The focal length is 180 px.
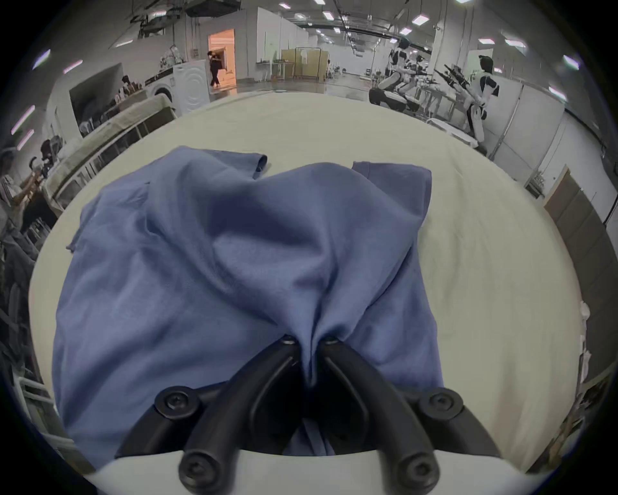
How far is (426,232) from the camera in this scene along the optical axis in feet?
0.540

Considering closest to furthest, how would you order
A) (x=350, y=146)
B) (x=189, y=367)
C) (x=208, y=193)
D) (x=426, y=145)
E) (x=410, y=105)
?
(x=189, y=367), (x=208, y=193), (x=350, y=146), (x=426, y=145), (x=410, y=105)

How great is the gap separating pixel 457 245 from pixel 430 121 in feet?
4.135

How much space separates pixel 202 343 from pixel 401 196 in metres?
0.198

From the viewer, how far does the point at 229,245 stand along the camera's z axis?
4.87 inches

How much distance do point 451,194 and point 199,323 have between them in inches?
13.43

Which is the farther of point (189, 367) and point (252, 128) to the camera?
point (252, 128)

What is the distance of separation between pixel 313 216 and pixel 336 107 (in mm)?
537

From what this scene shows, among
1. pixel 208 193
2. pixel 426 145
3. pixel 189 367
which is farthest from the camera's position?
pixel 426 145

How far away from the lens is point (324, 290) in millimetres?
111

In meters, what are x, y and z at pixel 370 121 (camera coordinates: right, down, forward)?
(0.160, -0.331, 0.387)

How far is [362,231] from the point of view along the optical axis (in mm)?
122

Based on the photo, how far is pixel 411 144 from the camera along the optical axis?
320 millimetres

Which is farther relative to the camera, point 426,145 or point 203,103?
point 203,103

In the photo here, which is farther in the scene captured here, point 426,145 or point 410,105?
point 410,105

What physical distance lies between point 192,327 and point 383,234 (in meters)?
0.150

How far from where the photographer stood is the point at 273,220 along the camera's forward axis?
123 millimetres

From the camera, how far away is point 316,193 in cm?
12.7

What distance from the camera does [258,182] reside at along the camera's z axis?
123mm

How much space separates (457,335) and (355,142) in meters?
0.307

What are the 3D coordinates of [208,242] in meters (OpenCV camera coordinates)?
(-0.077, -0.004, 0.126)

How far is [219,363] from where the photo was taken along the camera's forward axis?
9.5 centimetres

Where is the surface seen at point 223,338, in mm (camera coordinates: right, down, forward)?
(-56, 59, 102)
